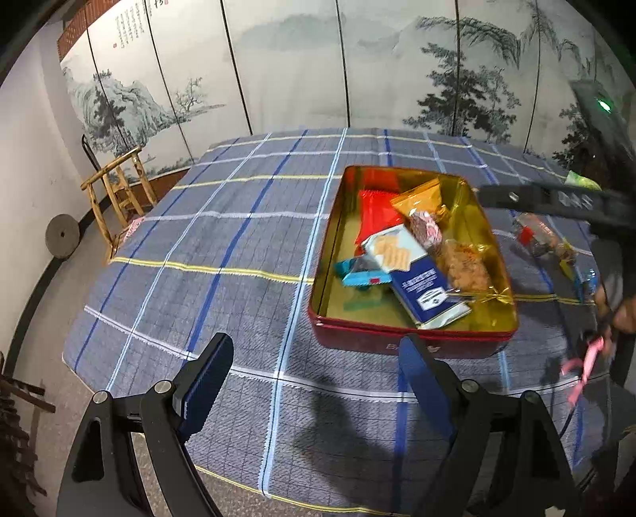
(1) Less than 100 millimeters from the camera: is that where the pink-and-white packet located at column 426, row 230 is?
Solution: No.
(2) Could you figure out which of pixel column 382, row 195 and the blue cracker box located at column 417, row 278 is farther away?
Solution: Pixel column 382, row 195.
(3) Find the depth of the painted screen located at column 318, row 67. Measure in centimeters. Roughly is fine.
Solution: About 79 centimeters.
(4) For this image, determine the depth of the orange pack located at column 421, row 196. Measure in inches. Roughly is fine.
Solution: About 11 inches.
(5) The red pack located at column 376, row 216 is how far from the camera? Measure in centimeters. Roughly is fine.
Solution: About 29 centimeters.
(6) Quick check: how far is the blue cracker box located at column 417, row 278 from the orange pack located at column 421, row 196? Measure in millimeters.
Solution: About 120 millimeters.
